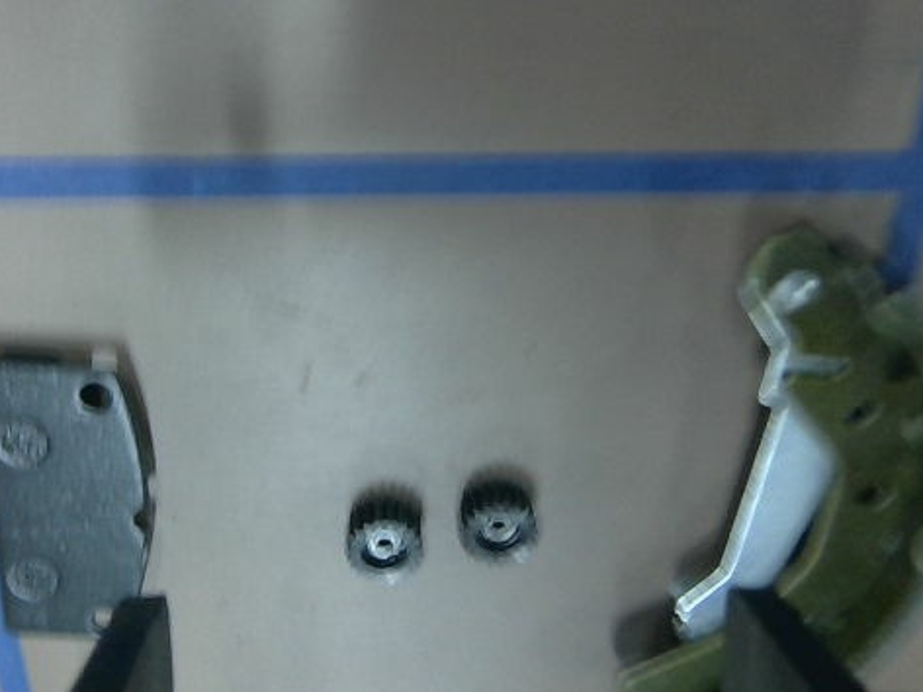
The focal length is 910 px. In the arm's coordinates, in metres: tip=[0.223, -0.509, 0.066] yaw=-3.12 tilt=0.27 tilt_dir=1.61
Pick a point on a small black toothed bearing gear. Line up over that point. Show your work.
Small black toothed bearing gear: pixel (497, 515)
Going straight down, the gripper lands at: (418, 389)
Offset right in the picture ≈ 0.021 m
Offset up in the picture ≈ -0.033 m
Picture right, in the arm's axes = (cos(yaw), sin(yaw)) = (cos(-3.12), sin(-3.12)) = (-1.000, -0.022)
Picture up, in the arm's axes = (-sin(yaw), cos(yaw)) = (0.022, -1.000)
Move = offset right × picture right + offset up × picture up = 0.021 × (-1.000, -0.022) + (-0.033) × (0.022, -1.000) = (-0.022, 0.033) m
Target = tip + move = (0.223, -0.509) + (-0.022, 0.033) = (0.201, -0.476) m
Distance to move = √((-0.022)² + 0.033²) = 0.040 m
Already lined up (within 0.02 m)? 0.040 ≥ 0.02, so no
